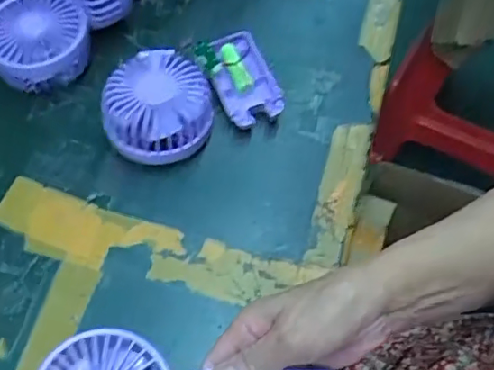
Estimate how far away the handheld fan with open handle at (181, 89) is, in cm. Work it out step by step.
Endpoints: (105, 134), (266, 62)
Actual size ≈ 14.2 cm
Apparent size = √((266 - 105)² + (134 - 62)²) = 176 px
Focal length ≈ 560 px
Distance = focal length · actual size / apparent size = 560 · 14.2 / 176 = 45.2 cm
